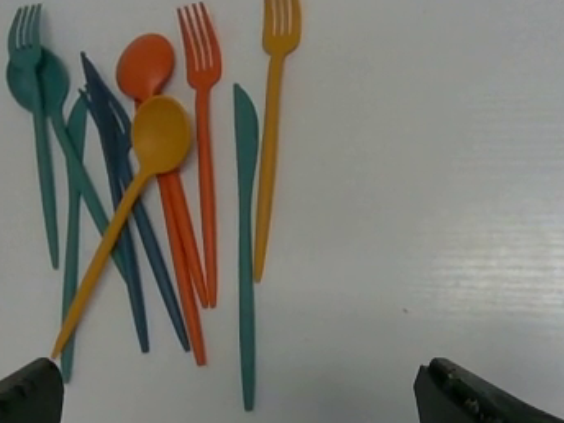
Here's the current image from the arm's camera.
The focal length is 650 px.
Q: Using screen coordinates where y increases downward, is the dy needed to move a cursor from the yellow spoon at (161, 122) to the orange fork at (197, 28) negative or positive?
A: Negative
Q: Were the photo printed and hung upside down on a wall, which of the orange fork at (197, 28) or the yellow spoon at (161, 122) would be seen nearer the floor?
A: The orange fork
